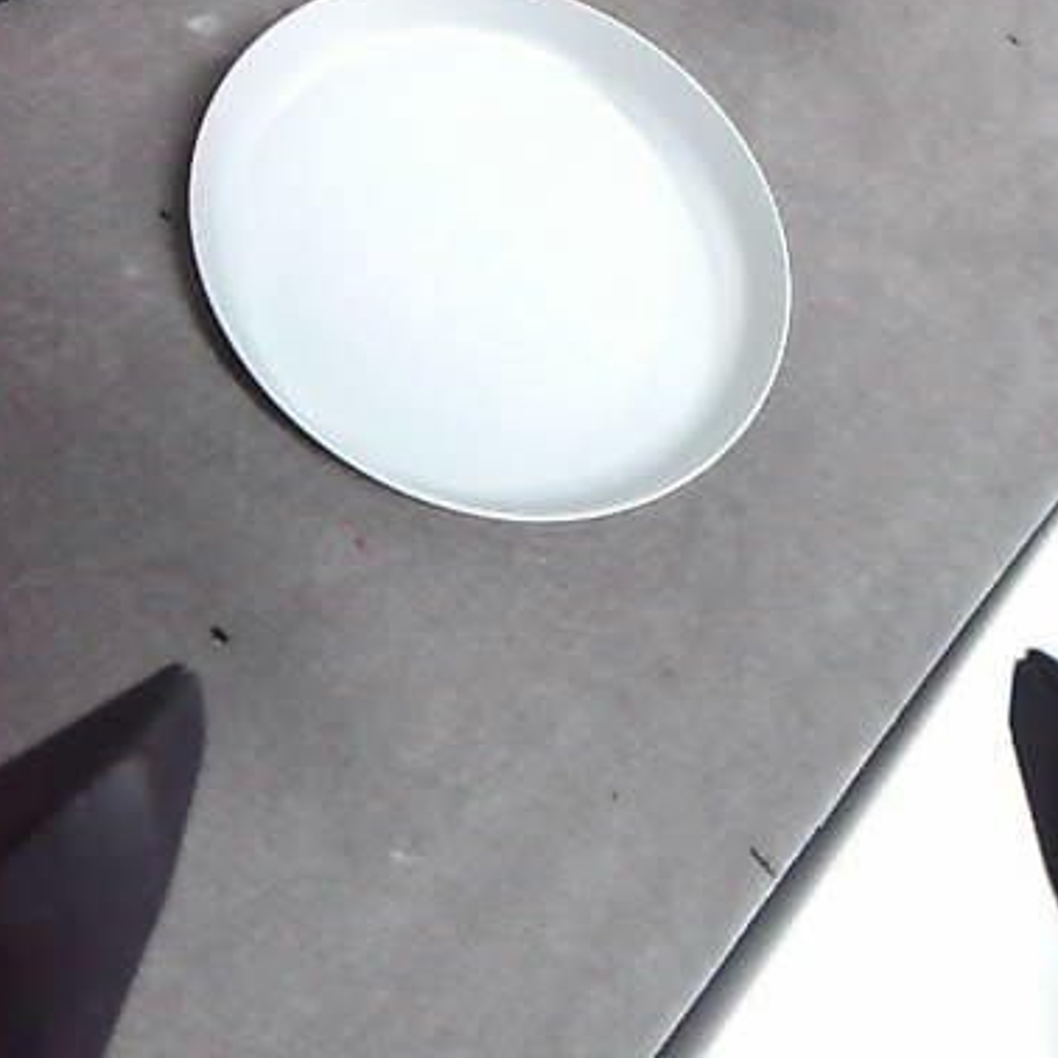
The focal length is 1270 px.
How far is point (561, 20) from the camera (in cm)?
42.7
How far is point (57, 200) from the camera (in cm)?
35.5
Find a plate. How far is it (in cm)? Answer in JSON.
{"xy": [485, 242], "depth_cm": 39.6}
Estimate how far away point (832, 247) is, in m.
0.450
